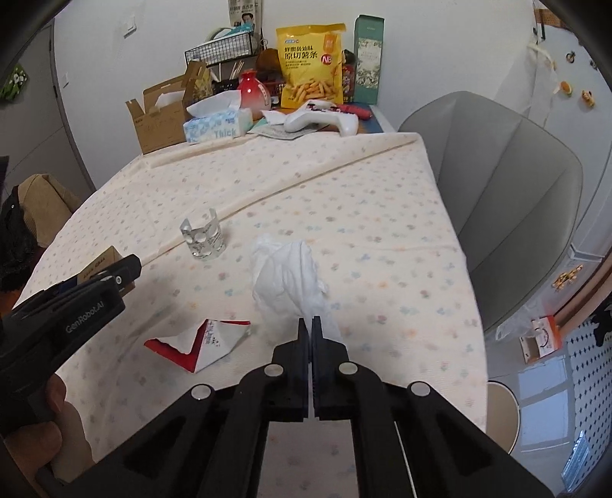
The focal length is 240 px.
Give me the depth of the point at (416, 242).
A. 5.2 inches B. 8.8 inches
B
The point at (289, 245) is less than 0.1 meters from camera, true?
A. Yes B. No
B
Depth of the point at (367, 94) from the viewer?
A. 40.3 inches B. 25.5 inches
B
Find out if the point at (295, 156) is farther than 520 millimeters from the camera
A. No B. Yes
A
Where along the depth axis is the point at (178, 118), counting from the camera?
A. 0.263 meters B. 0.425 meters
B
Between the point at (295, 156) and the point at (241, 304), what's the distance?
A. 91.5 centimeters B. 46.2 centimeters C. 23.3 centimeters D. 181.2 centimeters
C
